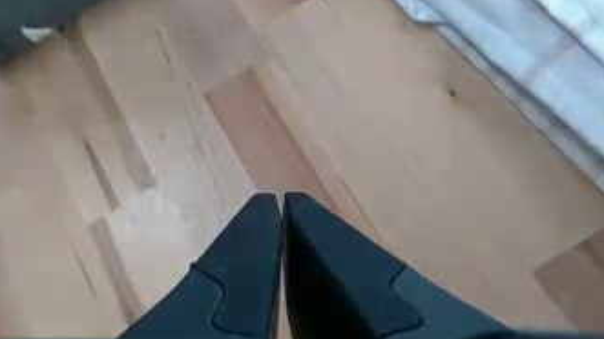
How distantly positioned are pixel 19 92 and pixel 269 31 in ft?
0.502

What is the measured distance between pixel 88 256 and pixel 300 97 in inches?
5.44

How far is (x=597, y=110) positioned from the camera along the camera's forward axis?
274 millimetres

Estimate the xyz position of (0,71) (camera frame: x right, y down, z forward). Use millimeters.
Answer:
(-184, -59, 338)

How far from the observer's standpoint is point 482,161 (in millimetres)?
298

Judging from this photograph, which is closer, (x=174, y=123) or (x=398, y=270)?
(x=398, y=270)

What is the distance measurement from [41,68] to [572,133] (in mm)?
288

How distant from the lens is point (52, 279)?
0.294 metres

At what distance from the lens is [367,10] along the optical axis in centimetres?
33.0

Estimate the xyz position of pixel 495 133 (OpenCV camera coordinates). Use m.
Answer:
(0.093, -0.018, 0.302)

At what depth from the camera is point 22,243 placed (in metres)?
0.302

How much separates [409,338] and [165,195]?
257 mm

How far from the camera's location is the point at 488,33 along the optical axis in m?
0.301

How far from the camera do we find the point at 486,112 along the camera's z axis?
306 millimetres

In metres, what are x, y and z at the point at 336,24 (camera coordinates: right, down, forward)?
(0.019, -0.081, 0.329)

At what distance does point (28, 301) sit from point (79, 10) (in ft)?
0.566

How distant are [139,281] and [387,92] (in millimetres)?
159

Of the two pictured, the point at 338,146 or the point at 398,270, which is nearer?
the point at 398,270

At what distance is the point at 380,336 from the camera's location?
0.202 feet

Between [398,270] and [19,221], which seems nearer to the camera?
[398,270]

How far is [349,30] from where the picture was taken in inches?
12.90
